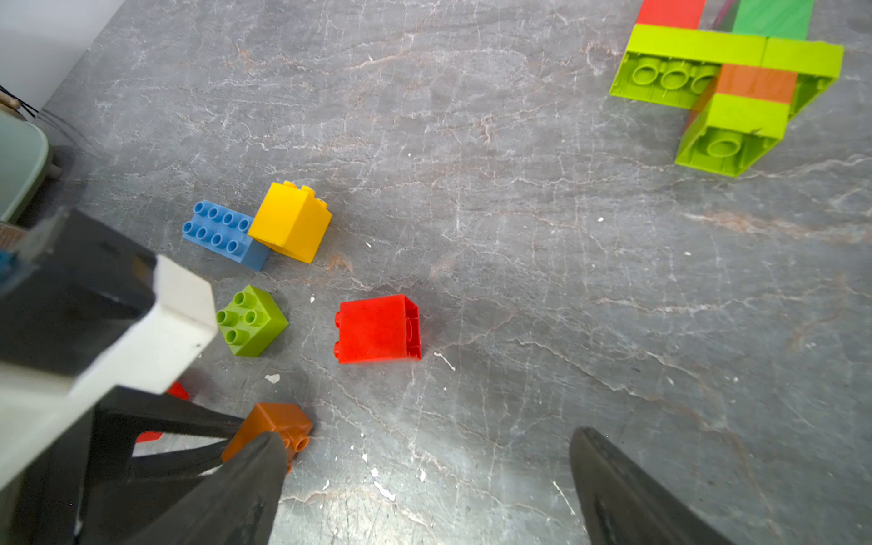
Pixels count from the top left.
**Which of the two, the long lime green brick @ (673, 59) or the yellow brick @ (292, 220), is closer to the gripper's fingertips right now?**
The yellow brick

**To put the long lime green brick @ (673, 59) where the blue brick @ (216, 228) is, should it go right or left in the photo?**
Left

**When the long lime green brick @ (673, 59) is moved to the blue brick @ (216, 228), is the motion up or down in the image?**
Down

